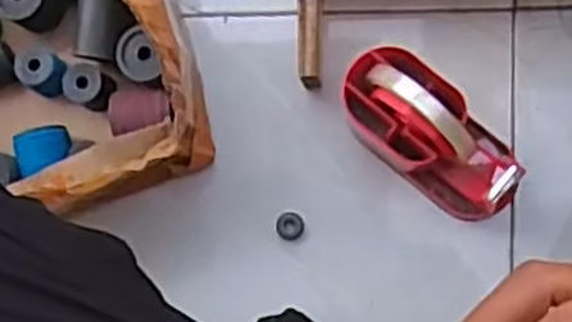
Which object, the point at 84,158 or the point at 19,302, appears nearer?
the point at 19,302

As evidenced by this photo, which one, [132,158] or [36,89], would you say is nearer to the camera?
[132,158]

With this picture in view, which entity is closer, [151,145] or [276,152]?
[151,145]

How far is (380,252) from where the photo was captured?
0.73 m

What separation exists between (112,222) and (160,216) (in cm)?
4.0

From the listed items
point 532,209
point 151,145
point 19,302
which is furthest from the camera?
point 532,209

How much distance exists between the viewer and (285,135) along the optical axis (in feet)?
2.47

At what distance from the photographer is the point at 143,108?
0.72 metres

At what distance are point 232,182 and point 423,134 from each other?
17.9 centimetres

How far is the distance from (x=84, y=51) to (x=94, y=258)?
290 mm

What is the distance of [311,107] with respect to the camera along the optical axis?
2.494ft

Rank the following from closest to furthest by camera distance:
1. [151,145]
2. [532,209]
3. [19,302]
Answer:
[19,302] → [151,145] → [532,209]

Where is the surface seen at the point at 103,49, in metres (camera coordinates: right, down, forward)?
(-0.146, -0.089, 0.735)

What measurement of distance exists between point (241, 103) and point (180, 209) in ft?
0.34

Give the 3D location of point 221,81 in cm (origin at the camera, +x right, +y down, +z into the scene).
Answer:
(-5.4, -6.6, 76.7)

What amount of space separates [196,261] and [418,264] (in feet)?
0.59

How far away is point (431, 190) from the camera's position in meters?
0.71

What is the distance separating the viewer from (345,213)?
0.74 metres

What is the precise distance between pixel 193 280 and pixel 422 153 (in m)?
0.20

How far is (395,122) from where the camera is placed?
0.66 meters

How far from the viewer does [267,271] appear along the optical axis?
0.73 metres

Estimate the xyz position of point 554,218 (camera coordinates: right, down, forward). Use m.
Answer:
(0.213, 0.046, 0.716)

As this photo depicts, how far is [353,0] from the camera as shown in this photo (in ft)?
2.48
